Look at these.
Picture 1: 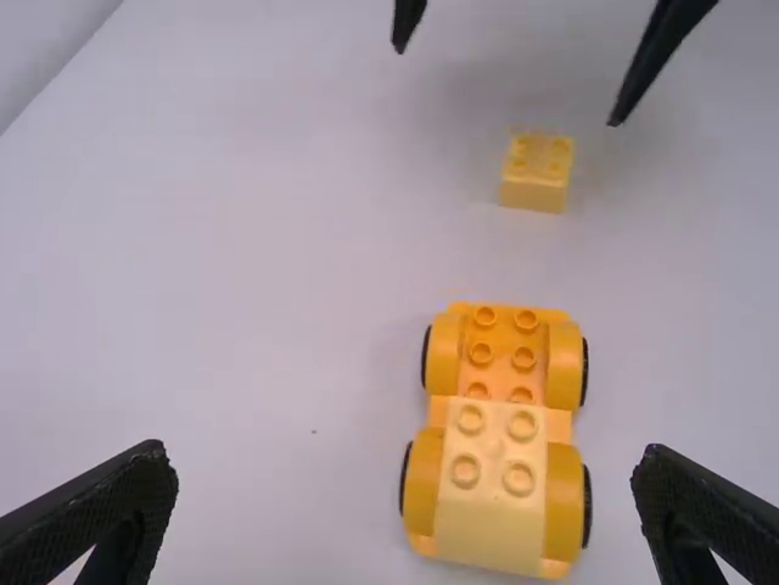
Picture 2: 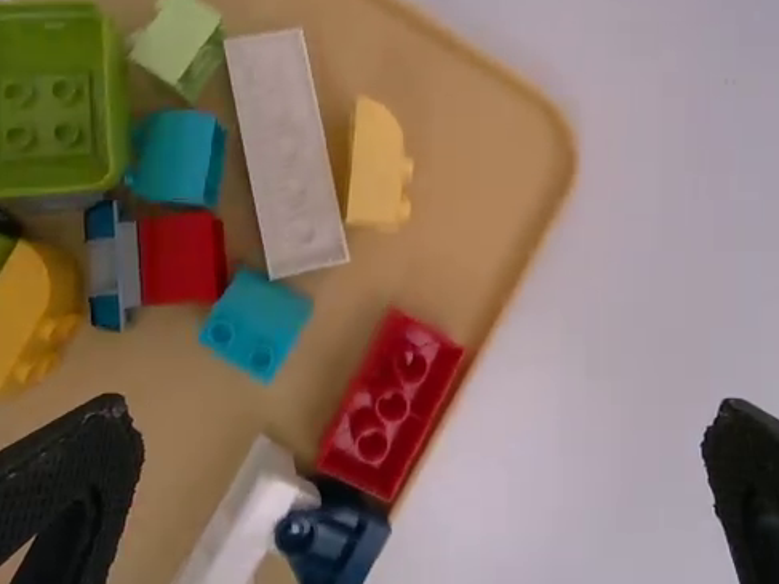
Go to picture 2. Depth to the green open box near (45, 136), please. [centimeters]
22.6
